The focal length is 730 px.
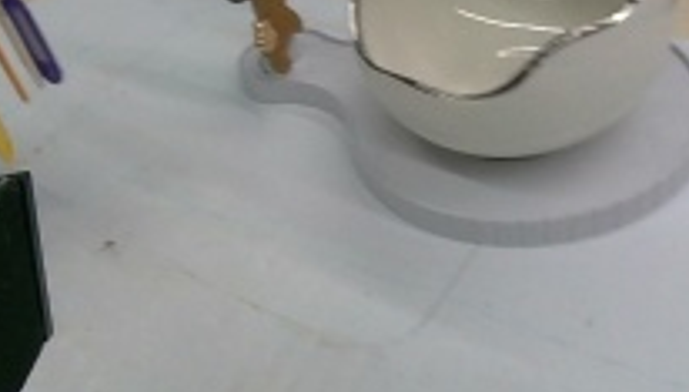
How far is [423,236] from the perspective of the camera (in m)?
0.324

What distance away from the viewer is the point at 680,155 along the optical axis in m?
0.311

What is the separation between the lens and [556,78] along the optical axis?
0.264 m

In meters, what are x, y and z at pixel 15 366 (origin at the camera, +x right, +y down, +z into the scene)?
(-0.038, 0.020, 0.083)

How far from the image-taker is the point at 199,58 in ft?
1.559

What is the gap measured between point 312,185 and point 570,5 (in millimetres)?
150

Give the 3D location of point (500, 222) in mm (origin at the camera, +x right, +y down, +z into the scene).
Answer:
(64, 11, 305)

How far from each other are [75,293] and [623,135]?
26.1 cm

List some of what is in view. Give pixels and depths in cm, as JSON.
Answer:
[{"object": "egg-shaped white bowl", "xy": [513, 21], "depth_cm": 36.2}]

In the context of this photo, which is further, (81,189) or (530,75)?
(81,189)

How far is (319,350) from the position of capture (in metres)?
0.292

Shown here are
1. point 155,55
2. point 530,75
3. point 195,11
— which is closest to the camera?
point 530,75

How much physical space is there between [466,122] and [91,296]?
19.0 centimetres

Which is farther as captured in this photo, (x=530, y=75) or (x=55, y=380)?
(x=55, y=380)

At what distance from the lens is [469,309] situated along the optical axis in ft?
0.956

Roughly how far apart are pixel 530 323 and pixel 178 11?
1.195 ft

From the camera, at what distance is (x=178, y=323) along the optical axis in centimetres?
31.5

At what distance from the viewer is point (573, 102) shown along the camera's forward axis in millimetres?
273
